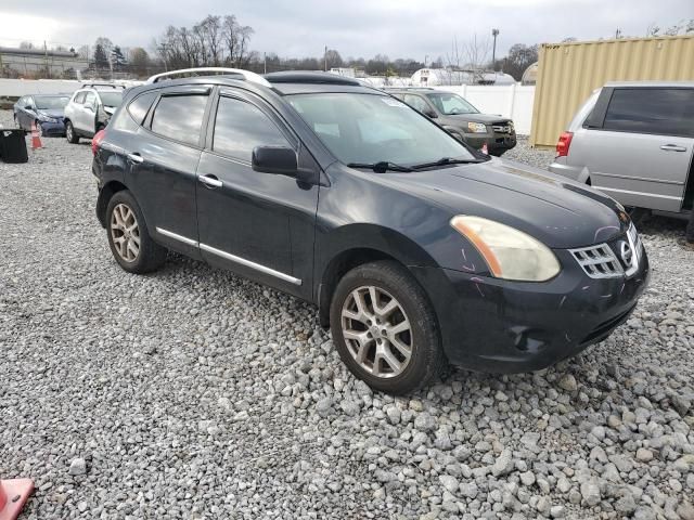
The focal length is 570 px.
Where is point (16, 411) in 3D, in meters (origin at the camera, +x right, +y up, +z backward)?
(-1.78, -0.82, -3.07)

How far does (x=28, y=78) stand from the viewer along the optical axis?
4750cm

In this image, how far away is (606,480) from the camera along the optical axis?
2.60 m

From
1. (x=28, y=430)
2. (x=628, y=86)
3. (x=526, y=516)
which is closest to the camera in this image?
(x=526, y=516)

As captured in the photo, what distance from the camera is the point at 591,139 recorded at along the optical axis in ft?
22.1

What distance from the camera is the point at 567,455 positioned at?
277 centimetres

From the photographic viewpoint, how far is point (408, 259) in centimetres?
289

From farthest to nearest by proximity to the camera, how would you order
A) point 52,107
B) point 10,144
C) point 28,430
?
point 52,107, point 10,144, point 28,430

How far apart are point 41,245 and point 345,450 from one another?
4.74m

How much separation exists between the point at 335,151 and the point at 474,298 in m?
1.33

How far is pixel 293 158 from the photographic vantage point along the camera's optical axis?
3.32 meters

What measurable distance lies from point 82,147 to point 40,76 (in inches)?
1637

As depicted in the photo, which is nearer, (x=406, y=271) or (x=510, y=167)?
(x=406, y=271)

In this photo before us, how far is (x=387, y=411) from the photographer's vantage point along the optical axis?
3.08 meters

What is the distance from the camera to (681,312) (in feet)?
13.8

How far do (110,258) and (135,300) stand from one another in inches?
48.7

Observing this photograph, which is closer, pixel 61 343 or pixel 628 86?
pixel 61 343

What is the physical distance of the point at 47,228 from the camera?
6863 mm

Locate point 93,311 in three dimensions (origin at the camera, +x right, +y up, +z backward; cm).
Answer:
(-194, -40, -436)

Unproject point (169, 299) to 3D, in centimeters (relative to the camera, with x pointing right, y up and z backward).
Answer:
(-143, -32, -457)

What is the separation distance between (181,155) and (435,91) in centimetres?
1139

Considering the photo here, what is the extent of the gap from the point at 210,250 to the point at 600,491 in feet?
9.37

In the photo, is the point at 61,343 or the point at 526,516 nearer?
the point at 526,516
